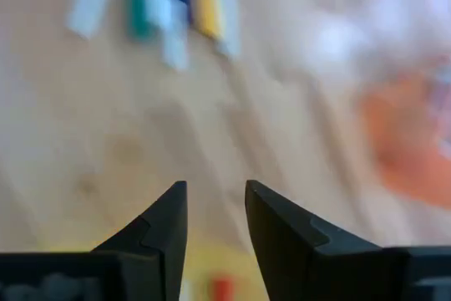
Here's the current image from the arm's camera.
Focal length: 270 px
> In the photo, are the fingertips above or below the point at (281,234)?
above
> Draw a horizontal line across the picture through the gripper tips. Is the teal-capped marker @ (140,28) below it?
no
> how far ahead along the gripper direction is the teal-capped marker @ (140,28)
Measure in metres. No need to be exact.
0.13
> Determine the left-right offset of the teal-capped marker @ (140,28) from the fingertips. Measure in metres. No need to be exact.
left: 0.05
